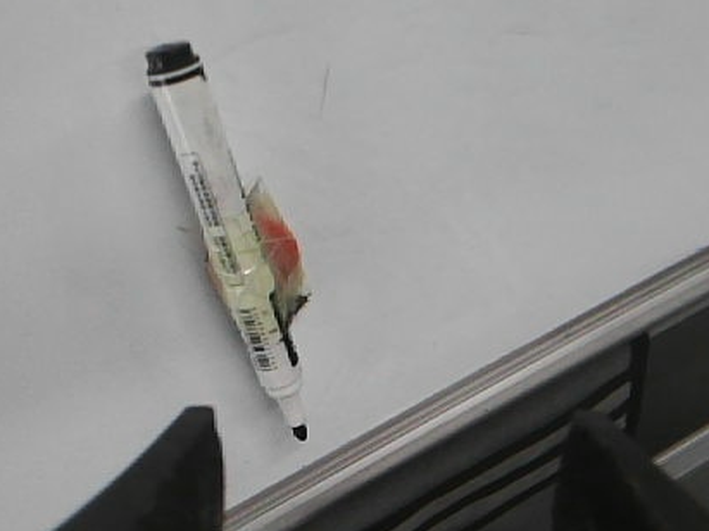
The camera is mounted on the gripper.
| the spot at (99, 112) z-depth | 25.8 centimetres |
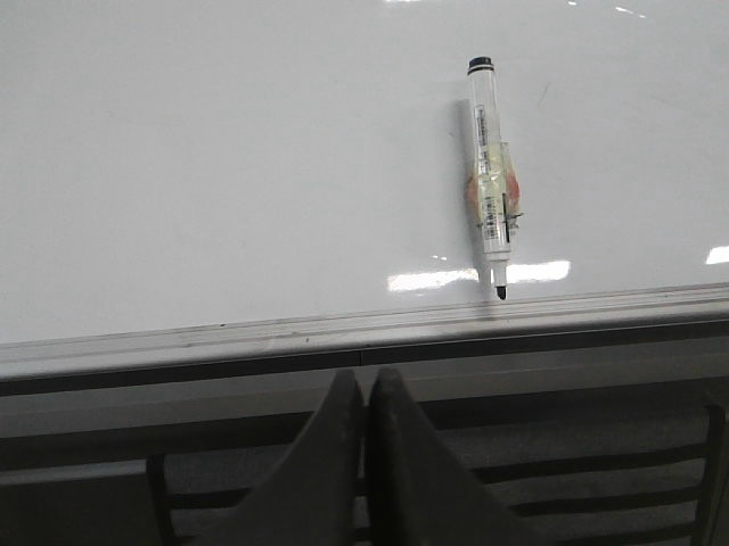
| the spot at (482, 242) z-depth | 32.8 centimetres |
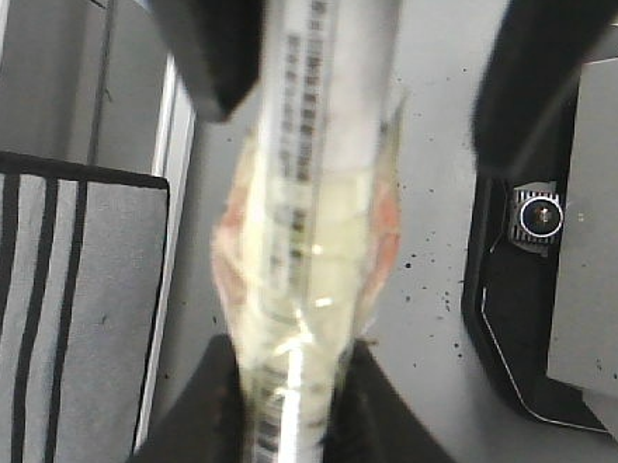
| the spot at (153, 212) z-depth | 59.2 centimetres |
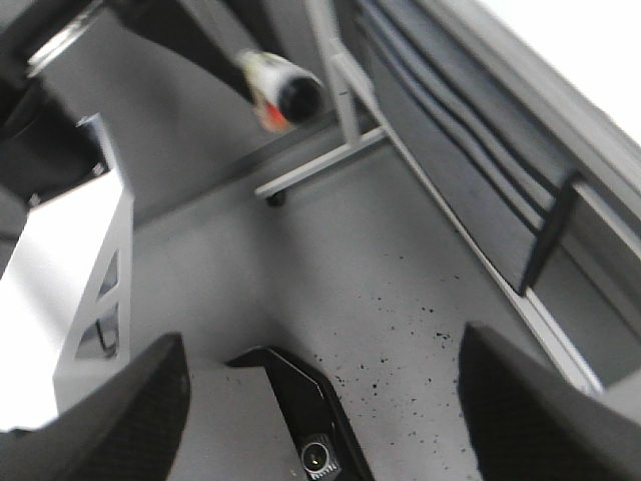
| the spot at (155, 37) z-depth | 18.7 centimetres |
